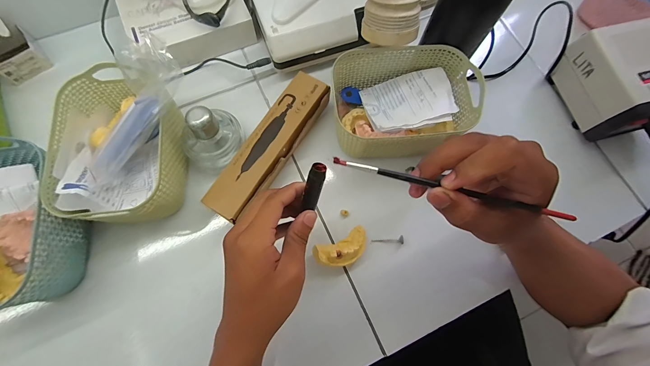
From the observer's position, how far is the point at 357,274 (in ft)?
1.18

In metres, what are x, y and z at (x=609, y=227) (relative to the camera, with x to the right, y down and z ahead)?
(0.416, 0.065, 0.423)

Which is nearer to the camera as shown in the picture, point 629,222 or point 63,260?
point 63,260

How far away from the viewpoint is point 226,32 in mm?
416

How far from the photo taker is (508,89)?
1.506 ft

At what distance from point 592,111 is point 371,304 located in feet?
1.26

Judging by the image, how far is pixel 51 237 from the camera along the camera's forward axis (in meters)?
0.29

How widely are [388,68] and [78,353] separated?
19.99 inches

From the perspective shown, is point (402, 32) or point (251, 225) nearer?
point (251, 225)

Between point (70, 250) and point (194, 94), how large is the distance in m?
0.25

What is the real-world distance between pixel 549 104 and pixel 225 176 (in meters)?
0.48

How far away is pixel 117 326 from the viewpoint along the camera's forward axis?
34.1 cm

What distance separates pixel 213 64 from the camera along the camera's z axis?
0.43m

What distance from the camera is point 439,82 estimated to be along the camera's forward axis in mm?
367

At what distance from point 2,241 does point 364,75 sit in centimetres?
45.4

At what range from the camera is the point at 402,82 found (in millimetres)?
381

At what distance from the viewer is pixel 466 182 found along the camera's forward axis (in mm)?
194

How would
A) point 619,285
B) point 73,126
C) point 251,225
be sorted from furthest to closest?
point 73,126, point 619,285, point 251,225

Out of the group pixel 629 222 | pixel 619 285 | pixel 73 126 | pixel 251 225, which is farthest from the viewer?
pixel 629 222

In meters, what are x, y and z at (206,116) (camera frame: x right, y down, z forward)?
(-0.132, -0.074, 0.323)

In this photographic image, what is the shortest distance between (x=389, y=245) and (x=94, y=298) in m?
0.37

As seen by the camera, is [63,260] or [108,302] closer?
[63,260]

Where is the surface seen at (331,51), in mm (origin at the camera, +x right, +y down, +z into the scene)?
(8, -183, 403)
